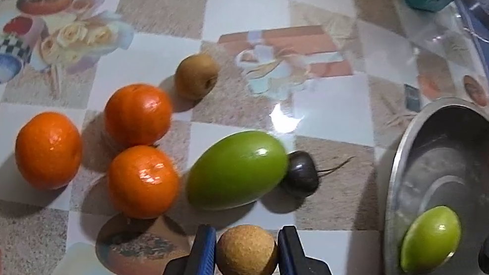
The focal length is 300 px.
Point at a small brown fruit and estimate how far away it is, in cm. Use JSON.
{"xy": [196, 76], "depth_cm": 16.9}
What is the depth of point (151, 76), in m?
0.185
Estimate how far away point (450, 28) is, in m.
0.309
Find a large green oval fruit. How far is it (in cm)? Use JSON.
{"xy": [236, 170], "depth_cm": 14.9}
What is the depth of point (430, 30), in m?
0.288
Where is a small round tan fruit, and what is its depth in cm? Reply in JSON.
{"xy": [246, 254], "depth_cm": 10.7}
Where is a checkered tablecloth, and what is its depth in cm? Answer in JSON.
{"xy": [188, 2], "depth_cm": 20.9}
